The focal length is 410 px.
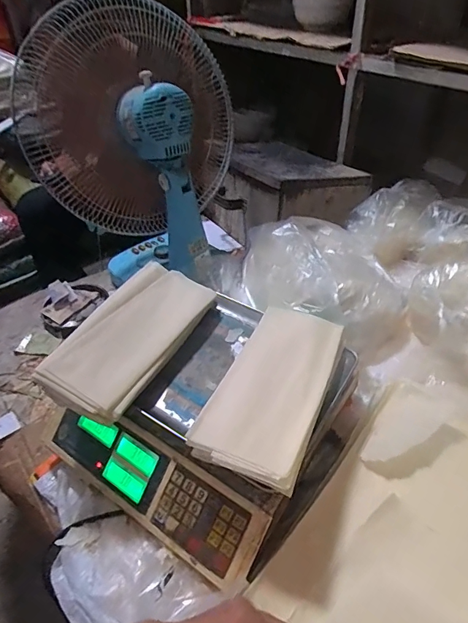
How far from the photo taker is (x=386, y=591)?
0.42 meters

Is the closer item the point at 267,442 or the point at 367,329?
the point at 267,442

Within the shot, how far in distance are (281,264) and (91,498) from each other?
18.21 inches

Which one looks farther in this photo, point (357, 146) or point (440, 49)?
point (357, 146)

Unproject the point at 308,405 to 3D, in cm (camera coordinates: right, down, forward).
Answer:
(8.5, 10.7, 46.1)

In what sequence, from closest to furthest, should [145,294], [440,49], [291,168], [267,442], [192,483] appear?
[267,442] < [192,483] < [145,294] < [440,49] < [291,168]

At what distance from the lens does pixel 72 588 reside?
46.8cm

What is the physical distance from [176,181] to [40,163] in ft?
0.83

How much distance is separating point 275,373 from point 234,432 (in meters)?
0.10

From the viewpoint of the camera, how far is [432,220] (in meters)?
0.85

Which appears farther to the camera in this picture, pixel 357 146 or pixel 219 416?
pixel 357 146

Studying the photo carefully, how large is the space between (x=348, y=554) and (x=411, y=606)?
71 millimetres

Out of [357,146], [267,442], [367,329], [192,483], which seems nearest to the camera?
[267,442]

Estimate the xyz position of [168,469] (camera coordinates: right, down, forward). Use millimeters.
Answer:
(-79, 190, 489)

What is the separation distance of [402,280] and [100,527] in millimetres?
698

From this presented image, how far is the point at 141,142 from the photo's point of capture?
701 mm

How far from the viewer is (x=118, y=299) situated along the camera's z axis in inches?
23.02

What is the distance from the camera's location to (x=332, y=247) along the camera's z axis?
30.51 inches

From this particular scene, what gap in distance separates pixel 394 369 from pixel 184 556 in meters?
0.41

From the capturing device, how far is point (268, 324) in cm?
57.8

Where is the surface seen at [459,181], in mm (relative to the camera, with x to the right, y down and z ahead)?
(689, -400, 1246)

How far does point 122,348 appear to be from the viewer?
53.0 cm

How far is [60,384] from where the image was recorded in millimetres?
466
